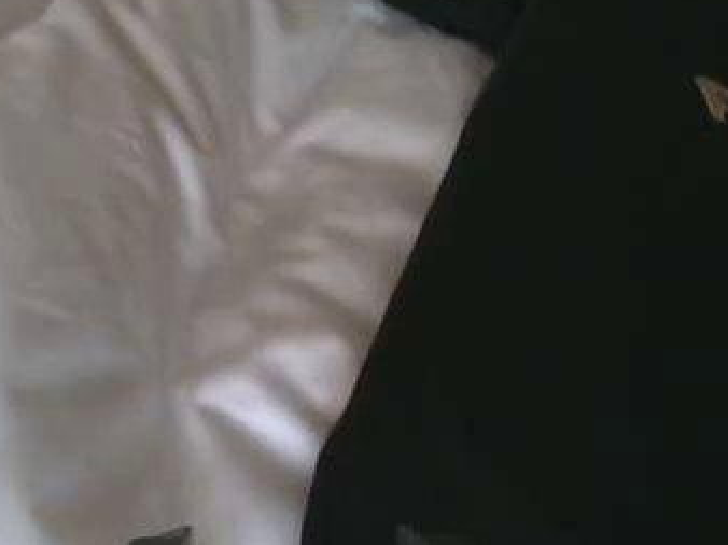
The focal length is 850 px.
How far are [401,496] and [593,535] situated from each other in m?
0.066

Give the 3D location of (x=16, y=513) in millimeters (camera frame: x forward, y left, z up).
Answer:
(236, 103, -71)

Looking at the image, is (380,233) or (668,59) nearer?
(380,233)

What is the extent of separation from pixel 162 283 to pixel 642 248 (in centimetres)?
22.2

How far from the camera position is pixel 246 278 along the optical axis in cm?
38.3

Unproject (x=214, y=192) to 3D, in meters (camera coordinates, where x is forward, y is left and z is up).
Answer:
(0.427, 0.076, 0.040)

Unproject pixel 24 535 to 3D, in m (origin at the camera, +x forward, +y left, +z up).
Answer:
(0.233, 0.099, -0.077)

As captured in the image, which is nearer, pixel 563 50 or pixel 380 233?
pixel 380 233

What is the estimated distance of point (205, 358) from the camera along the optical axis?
345mm

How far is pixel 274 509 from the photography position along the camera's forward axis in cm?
29.2

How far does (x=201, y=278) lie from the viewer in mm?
395

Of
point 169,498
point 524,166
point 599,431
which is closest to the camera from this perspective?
point 169,498

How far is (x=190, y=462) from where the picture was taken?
307mm

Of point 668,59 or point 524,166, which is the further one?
point 668,59

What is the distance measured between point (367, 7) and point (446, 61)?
80 millimetres

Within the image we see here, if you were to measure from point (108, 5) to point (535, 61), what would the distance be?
0.827 ft

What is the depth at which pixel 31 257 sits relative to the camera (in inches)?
12.36

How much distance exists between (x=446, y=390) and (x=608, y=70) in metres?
0.282

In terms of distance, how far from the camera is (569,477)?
1.011 ft

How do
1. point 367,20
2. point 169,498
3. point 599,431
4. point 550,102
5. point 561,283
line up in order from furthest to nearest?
point 367,20 → point 550,102 → point 561,283 → point 599,431 → point 169,498

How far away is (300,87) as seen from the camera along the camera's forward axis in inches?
19.83

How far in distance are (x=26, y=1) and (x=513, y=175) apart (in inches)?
27.50

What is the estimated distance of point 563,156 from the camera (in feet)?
1.485
